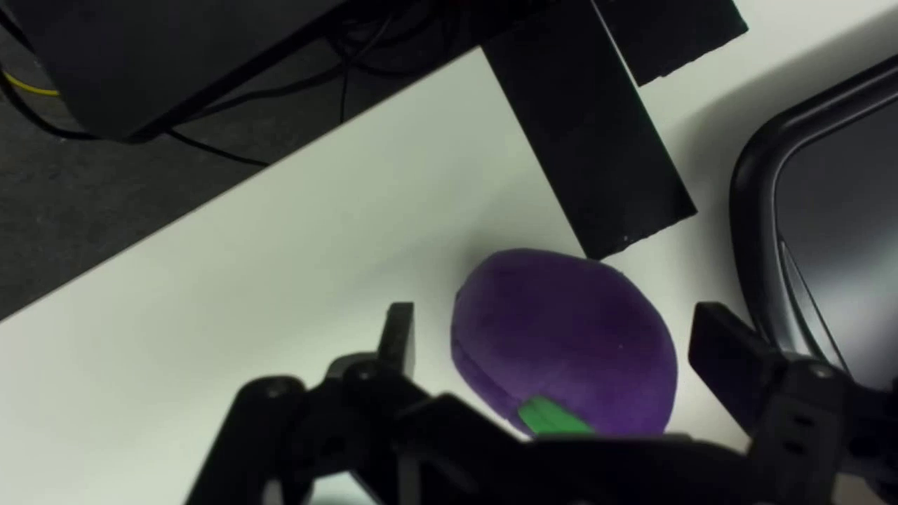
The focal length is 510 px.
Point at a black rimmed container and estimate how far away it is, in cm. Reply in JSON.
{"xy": [755, 211], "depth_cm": 19.2}
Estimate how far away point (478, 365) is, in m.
0.178
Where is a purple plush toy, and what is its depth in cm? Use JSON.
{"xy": [565, 337], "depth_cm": 16.9}
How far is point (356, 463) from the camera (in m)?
0.117
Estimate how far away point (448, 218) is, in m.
0.226
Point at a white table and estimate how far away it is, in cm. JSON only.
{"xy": [337, 238], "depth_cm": 22.8}
